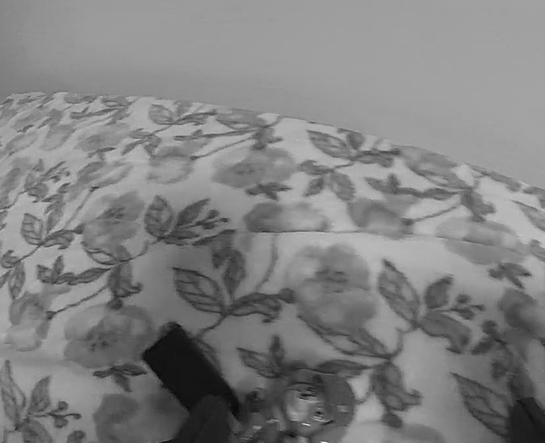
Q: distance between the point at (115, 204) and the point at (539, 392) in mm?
374 millimetres
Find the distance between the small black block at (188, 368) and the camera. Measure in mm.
201 millimetres
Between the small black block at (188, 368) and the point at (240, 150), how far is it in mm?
238 millimetres
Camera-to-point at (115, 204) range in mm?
357 millimetres
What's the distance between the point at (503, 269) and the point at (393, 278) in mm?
89 millimetres
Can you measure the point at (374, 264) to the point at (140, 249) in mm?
185 millimetres
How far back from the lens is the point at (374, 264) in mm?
281 millimetres
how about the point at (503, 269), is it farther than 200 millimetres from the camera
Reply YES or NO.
YES
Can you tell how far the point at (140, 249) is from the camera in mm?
315 millimetres
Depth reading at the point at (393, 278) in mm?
272 millimetres
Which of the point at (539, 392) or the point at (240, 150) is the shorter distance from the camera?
The point at (539, 392)
